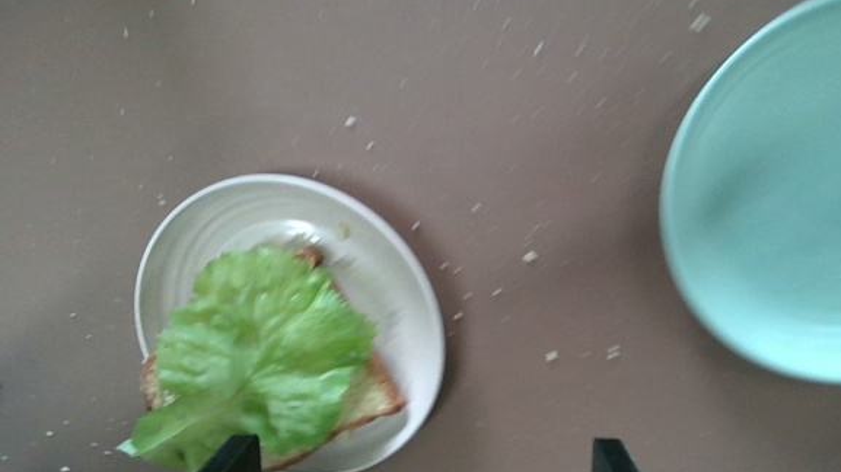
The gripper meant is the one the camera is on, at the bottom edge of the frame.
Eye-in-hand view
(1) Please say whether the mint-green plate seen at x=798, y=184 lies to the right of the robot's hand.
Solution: Yes
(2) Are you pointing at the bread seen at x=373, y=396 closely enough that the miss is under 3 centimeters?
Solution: No
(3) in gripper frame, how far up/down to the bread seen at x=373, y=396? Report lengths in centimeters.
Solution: Move 5.4 centimeters down.
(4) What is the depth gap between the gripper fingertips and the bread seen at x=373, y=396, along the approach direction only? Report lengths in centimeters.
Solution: Around 17.8 centimeters forward.
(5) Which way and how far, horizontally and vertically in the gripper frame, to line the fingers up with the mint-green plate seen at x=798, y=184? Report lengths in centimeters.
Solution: Go 18.5 centimeters right and 7.6 centimeters up.
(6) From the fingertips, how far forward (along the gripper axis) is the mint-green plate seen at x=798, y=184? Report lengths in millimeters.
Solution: It's 140 millimeters.
